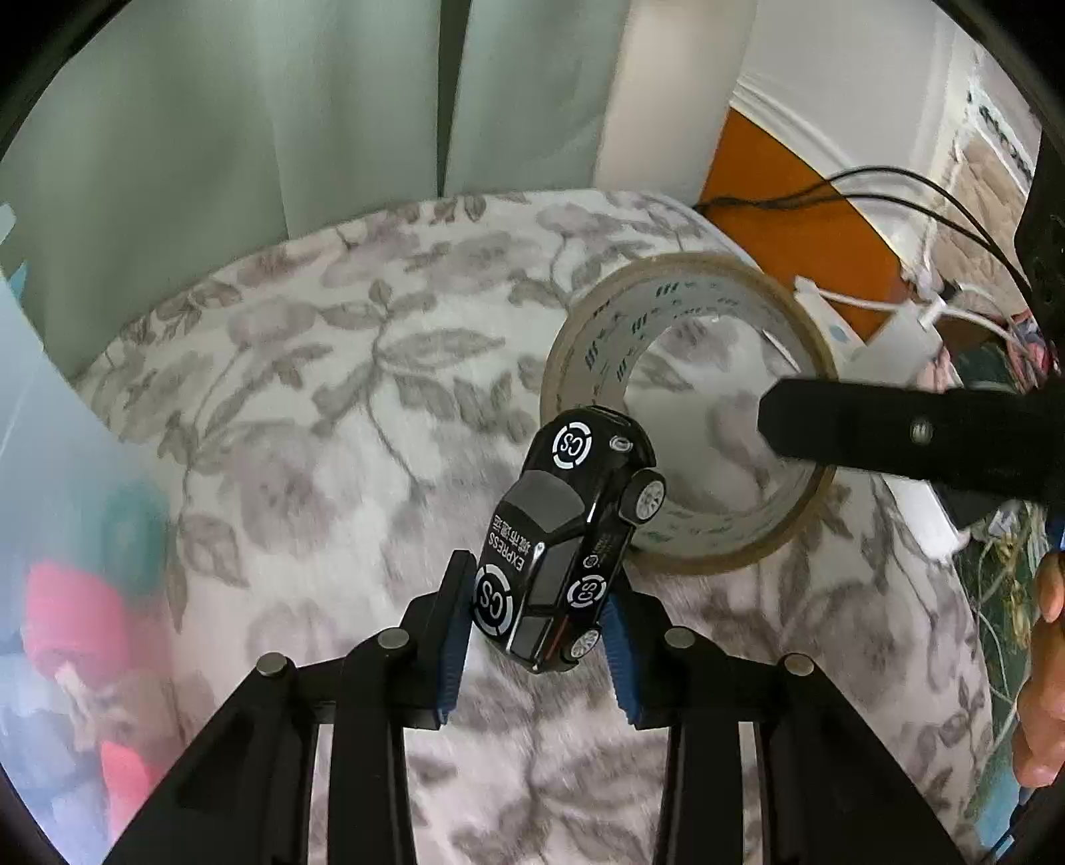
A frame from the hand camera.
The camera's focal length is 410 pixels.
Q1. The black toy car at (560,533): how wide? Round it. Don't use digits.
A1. three centimetres

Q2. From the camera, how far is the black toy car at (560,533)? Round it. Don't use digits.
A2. nine centimetres

